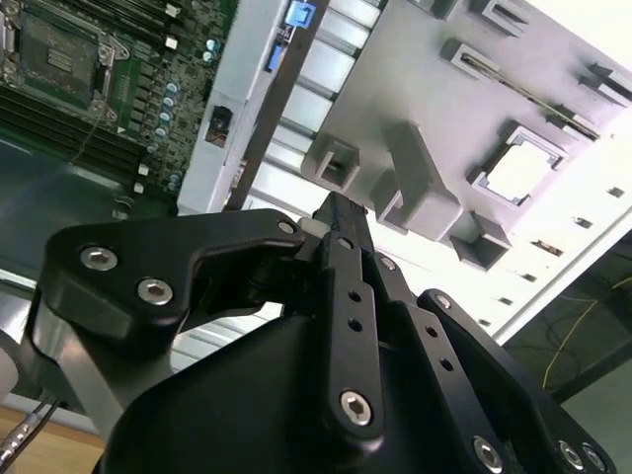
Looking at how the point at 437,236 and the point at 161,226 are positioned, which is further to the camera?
the point at 437,236

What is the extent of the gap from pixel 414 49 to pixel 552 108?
5.09 inches

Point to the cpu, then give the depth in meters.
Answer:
[520, 170], 0.345 meters

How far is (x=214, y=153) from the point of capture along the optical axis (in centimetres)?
19.4

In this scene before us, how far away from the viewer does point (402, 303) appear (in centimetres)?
10.1

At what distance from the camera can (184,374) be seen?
0.211ft

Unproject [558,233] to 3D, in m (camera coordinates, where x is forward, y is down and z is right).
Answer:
(0.401, -0.002, 0.253)

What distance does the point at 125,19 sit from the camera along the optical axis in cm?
29.6

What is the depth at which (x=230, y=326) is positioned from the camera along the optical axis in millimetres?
492

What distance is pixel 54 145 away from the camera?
35.7cm

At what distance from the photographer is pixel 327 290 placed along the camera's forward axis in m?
0.091

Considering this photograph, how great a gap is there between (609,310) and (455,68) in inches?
62.95

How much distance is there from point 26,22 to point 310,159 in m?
0.249

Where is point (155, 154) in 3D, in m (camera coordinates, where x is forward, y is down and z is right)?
(0.357, -0.074, -0.146)

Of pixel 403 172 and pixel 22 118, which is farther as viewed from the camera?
pixel 22 118

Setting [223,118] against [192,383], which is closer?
[192,383]

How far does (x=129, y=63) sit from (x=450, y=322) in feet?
1.062

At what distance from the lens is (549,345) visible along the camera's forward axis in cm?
163.6
